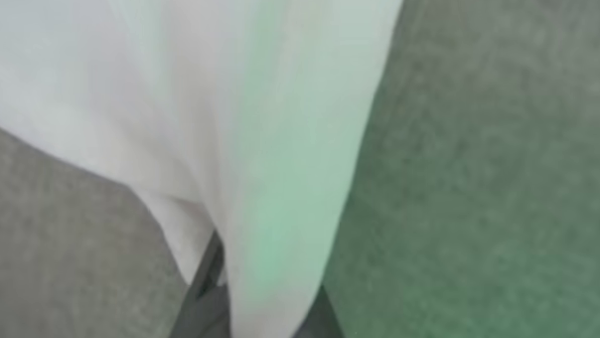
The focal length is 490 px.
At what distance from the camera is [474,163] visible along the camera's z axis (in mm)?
92

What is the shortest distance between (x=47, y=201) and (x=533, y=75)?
104 millimetres

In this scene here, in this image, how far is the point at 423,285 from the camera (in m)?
0.099

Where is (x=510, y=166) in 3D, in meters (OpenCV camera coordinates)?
(0.037, -0.001, 0.091)

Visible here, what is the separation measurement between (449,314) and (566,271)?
0.022 m

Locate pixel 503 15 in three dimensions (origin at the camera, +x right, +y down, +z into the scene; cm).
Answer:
(3.4, -2.6, 8.5)

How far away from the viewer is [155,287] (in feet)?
0.362

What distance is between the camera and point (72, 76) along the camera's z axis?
0.090 m

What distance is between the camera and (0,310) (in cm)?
12.2

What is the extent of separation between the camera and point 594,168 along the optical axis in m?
0.089

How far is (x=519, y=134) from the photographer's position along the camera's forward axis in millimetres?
90

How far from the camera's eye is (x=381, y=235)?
9.8 cm

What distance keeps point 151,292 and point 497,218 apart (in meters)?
0.074

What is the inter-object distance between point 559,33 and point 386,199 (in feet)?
0.133

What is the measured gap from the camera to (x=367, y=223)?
0.098 meters

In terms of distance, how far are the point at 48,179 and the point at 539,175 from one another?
3.97 inches

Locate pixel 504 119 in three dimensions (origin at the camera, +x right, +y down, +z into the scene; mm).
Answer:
(35, -9, 90)

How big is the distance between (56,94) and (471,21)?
0.256ft
